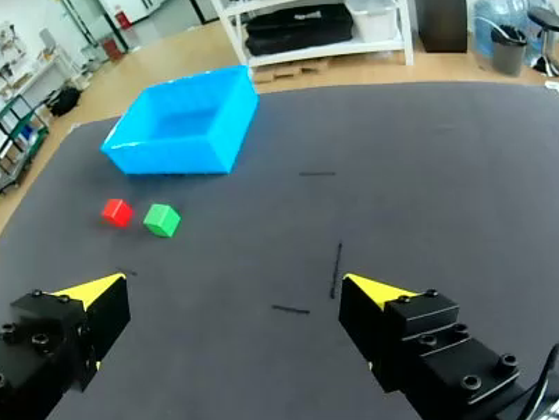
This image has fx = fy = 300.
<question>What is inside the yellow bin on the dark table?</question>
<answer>The bin on the table is blue rather than yellow, and it looks empty.</answer>
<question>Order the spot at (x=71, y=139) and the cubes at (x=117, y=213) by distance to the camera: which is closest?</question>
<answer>cubes at (x=117, y=213)</answer>
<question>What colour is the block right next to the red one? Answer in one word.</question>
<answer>Green</answer>
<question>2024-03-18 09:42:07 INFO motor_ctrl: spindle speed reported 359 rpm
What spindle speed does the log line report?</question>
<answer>The log line reports a spindle speed of 359 rpm.</answer>
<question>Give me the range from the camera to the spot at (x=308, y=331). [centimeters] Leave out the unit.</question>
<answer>25.2</answer>
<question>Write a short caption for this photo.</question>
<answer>Robot gripper facing small blocks and an open bin</answer>
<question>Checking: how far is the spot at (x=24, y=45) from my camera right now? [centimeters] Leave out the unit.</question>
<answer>269.2</answer>
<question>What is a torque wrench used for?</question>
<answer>A torque wrench is used to tighten bolts or nuts to a set amount of torque.</answer>
